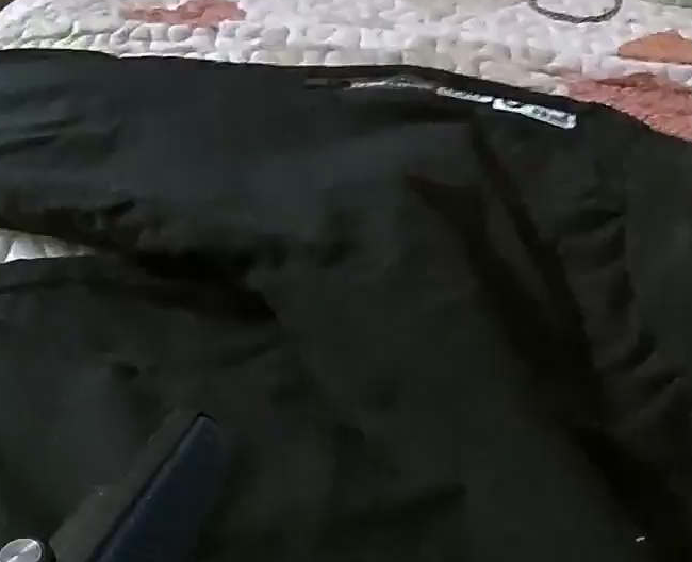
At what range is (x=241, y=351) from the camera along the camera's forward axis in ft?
0.76

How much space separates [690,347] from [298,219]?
0.15 metres

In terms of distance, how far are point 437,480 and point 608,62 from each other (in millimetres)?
313

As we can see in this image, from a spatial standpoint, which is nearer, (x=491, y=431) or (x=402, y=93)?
(x=491, y=431)

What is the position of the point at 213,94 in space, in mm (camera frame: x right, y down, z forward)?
(-77, -102, 353)

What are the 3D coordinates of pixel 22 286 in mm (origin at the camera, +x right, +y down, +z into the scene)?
(-132, 5, 243)

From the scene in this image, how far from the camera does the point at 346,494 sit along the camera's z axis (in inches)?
7.41

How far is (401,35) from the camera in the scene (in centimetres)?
38.9

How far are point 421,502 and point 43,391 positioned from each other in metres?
0.13

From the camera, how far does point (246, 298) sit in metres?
0.24

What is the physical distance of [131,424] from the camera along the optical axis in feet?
0.66

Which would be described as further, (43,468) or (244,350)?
(244,350)

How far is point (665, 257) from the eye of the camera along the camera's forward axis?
0.25 metres

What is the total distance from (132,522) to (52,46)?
0.42m

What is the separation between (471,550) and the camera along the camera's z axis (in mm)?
170

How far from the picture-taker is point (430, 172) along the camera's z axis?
11.10 inches

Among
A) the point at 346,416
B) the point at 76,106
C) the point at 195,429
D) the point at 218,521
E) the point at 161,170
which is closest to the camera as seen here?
the point at 195,429

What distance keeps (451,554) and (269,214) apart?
0.14 metres

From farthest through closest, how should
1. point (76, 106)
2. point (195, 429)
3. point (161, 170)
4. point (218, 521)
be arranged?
point (76, 106), point (161, 170), point (218, 521), point (195, 429)

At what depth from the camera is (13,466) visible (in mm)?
185

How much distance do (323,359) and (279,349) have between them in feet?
0.06

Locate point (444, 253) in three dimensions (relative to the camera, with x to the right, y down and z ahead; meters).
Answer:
(0.035, -0.010, 0.234)
